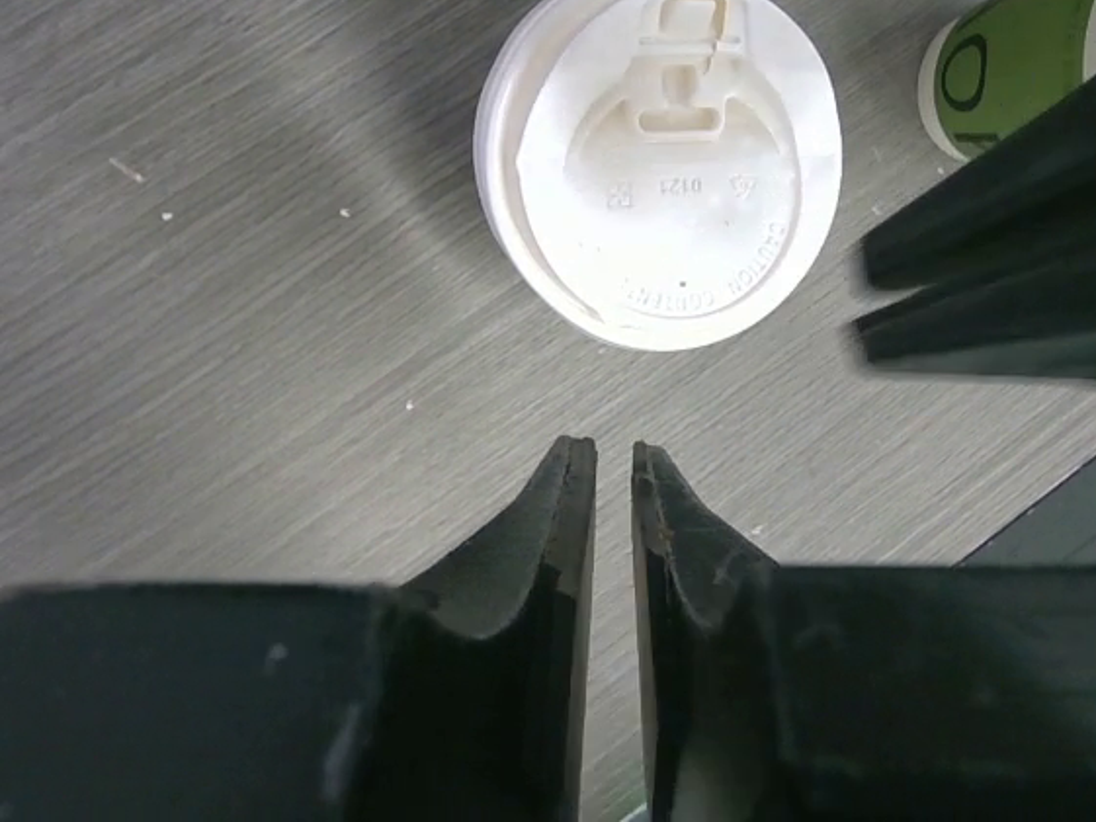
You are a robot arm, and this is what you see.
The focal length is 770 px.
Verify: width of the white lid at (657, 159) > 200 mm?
no
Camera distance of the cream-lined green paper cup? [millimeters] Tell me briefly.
The camera is 257 mm from the cream-lined green paper cup.
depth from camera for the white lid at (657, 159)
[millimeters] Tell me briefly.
Depth: 175 mm.
